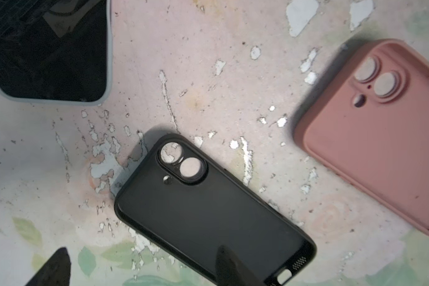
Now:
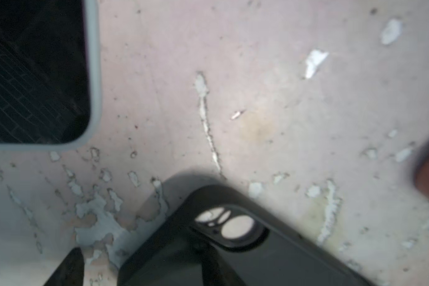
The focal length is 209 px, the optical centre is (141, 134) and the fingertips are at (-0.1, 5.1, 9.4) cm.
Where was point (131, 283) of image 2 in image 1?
[123, 198]
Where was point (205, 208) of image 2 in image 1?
[165, 142]
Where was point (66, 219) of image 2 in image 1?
[86, 157]
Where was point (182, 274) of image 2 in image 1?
[153, 194]
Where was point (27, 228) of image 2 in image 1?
[62, 162]
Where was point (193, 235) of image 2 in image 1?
[161, 169]
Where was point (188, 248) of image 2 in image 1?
[157, 177]
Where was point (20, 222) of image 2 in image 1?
[58, 157]
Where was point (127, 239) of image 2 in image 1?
[121, 174]
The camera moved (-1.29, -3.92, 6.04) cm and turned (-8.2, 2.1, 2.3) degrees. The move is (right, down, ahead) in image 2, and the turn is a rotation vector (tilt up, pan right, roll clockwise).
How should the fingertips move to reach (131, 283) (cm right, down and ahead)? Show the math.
Match in image 1: (123, 198)
Lens distortion: small
With the camera's turn undone = (123, 198) rotated by (8.2, -2.1, -2.3) degrees = (118, 167)
Disparity in y = 167 - 283 = -116 px
Pixels from centre = 167 - 134 = 33 px
Depth = (focal length * move down - pixels from centre * move ahead) / disparity = (209 * (-3.92) - 33 * 6.04) / (-116) = (-819.28 - 199.32) / (-116) = -1018.6 / (-116) = 8.8 cm
Right of the camera ≈ -0.4 cm
Down from the camera ≈ 5.8 cm
Offset = (right, down, depth) - fingertips = (-0.4, 5.8, 8.8) - (-0.1, 5.1, 9.4) = (-0.3, 0.7, -0.6) cm
Would closing now pinch that exact spot? yes
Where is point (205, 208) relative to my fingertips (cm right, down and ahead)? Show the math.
Match in image 1: (165, 142)
Lens distortion: small
With the camera's turn undone = (165, 142) rotated by (8.2, -2.1, -2.3) degrees = (157, 111)
Disparity in y = 111 - 208 = -97 px
Pixels from centre = 111 - 134 = -23 px
Depth = (focal length * move down - pixels from centre * move ahead) / disparity = (209 * (-3.92) - (-23) * 6.04) / (-97) = (-819.28 - (-138.92)) / (-97) = -680.36 / (-97) = 7.0 cm
Right of the camera ≈ 2.2 cm
Down from the camera ≈ 2.3 cm
Offset = (right, down, depth) - fingertips = (2.2, 2.3, 7.0) - (-0.1, 5.1, 9.4) = (2.3, -2.8, -2.4) cm
Would closing now pinch that exact spot? no
